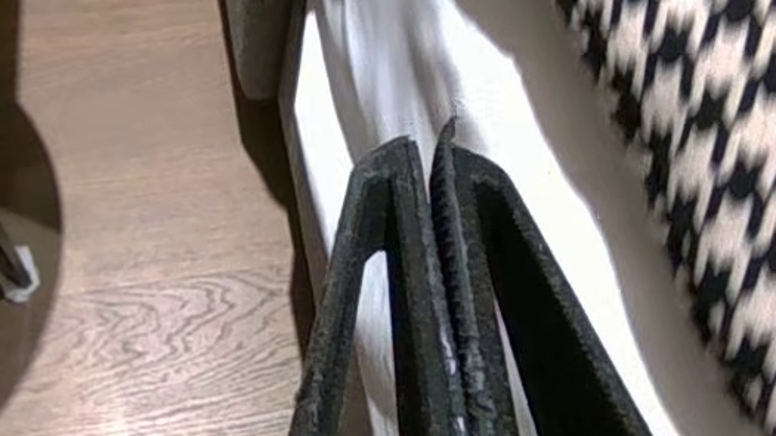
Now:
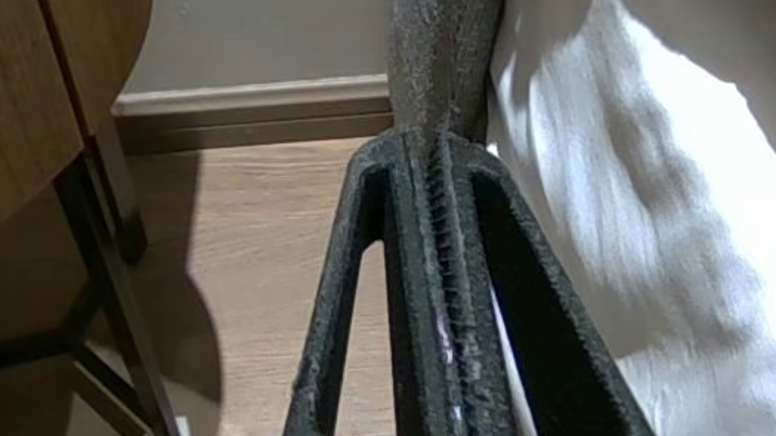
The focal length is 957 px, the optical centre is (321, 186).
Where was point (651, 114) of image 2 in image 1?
[446, 71]
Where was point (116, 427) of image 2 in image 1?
out of view
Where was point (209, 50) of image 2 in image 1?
out of view
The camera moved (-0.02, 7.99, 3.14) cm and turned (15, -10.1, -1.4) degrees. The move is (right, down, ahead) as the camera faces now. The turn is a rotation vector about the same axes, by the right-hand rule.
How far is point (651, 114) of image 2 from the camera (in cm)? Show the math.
Same point in image 1: (446, 71)
Lens distortion: small
Corrected for the turn = (446, 71) rotated by (-15, 10.1, 1.4) degrees = (625, 330)
Parallax in y = 330 - 114 = 216 px
Pixels from centre = 330 - 186 = 144 px
Depth = (focal length * move down - pixels from centre * move ahead) / parallax = (957 * 7.99 - 144 * 3.14) / 216 = (7646.43 - 452.16) / 216 = 7194.27 / 216 = 33.3 cm
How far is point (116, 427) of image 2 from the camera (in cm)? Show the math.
Same point in image 1: out of view, so can't triangulate
Estimated depth ≈ 85.1 cm
